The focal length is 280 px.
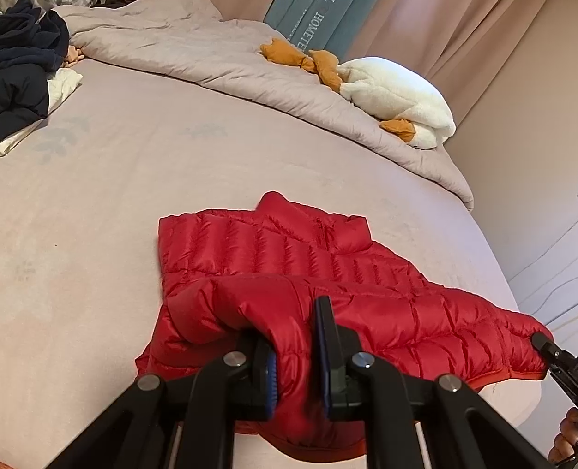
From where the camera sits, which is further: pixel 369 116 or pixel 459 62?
pixel 459 62

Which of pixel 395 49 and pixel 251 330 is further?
pixel 395 49

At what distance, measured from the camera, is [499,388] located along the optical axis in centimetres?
41.0

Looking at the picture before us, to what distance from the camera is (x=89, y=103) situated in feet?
1.416

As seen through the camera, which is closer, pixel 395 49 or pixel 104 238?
pixel 104 238

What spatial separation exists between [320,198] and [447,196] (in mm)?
609

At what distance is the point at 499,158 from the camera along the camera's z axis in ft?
3.808

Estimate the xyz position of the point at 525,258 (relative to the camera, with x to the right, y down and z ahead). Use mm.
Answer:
(1010, 103, 902)

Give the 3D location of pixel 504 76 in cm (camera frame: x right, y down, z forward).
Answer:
(128.2, -95.6, 113.0)

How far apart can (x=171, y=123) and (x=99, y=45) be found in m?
0.406

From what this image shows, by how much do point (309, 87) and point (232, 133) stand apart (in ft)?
1.124

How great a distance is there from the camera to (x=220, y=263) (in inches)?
10.72

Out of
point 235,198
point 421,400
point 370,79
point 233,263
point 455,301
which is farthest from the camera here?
point 370,79

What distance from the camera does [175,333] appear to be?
11.1 cm

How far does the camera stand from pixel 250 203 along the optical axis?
0.447m

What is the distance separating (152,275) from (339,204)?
14.93 inches

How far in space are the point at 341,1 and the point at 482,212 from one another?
1.284 meters

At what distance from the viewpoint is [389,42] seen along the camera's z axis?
1.153 meters

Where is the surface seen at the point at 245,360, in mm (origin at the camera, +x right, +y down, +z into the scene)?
(-13, 38, 80)

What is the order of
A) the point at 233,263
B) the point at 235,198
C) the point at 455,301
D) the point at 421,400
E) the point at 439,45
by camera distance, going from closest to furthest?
the point at 421,400 < the point at 455,301 < the point at 233,263 < the point at 235,198 < the point at 439,45

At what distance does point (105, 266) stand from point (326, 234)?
1.017 feet

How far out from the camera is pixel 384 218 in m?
0.593

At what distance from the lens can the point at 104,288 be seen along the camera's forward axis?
0.259 meters
